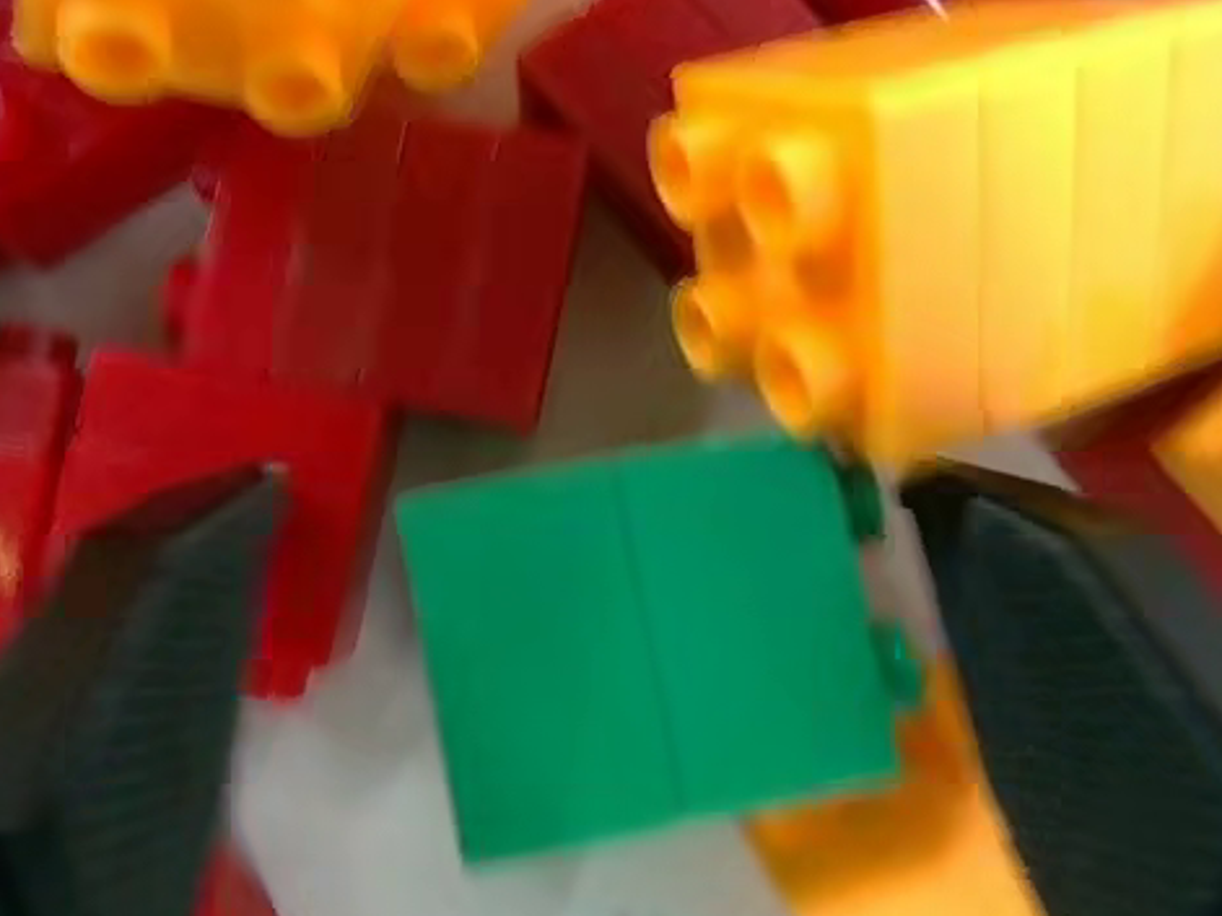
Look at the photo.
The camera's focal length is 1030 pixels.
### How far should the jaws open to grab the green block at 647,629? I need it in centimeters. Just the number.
4.0

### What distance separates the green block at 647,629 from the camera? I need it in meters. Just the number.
0.092

